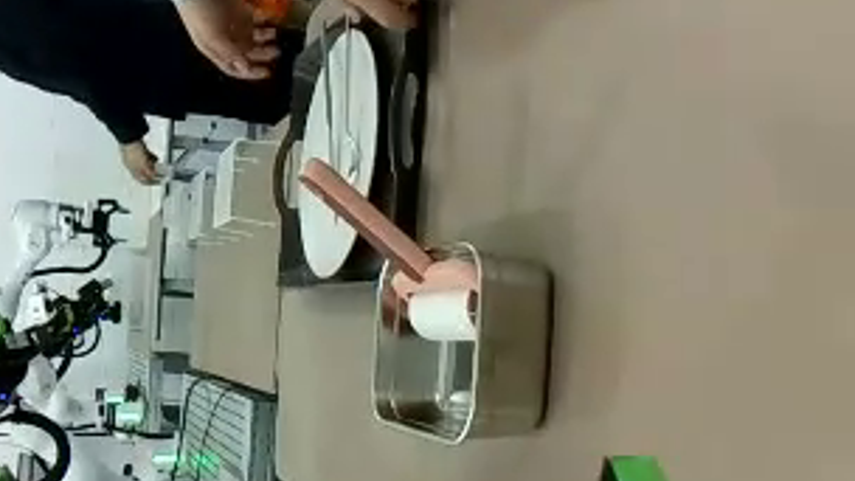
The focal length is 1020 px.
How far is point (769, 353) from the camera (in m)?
0.433
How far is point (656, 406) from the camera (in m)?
0.511
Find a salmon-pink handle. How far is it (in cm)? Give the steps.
Position in the image: (392, 243)
Edge pixels: (304, 165), (424, 271)
Apparent size = sqrt((424 - 304)^2 + (271 - 165)^2) = 160 px
True size ≈ 10.6 cm
Distance = focal length * true size / apparent size = 1020 * 10.6 / 160 = 67.6 cm
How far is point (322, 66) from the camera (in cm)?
119.8
